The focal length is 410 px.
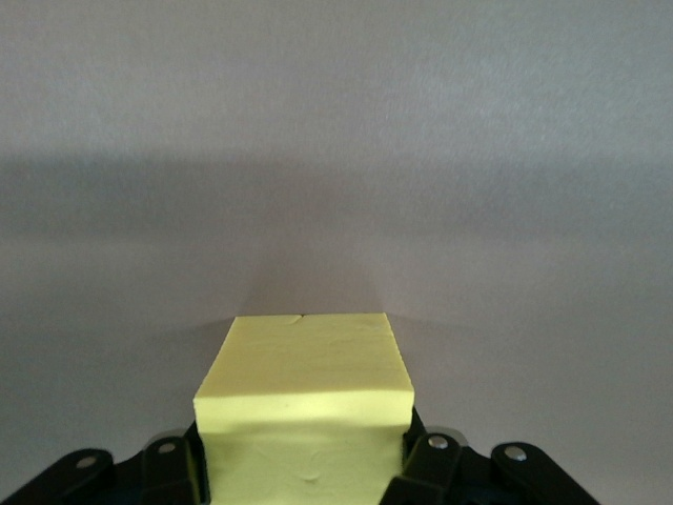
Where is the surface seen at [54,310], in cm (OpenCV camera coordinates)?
(-11.6, 2.3, 16.4)

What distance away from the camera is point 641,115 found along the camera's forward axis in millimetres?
156

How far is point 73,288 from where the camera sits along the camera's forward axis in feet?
0.53

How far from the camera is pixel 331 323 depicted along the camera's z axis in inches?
6.25

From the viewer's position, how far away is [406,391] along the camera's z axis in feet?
0.37

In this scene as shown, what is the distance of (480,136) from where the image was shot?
0.15 metres

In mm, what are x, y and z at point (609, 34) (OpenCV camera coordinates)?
(99, -81, 148)

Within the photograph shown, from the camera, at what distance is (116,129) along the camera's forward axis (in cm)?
14.9

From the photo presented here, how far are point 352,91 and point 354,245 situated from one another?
0.06 m

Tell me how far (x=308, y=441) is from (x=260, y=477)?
0.059ft

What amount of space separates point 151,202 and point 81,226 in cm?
3.0

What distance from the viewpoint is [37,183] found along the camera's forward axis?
0.15m

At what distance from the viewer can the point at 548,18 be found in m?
0.15

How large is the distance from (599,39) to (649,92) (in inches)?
1.13

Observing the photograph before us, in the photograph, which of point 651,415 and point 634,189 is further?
point 651,415

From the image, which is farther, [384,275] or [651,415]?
[651,415]
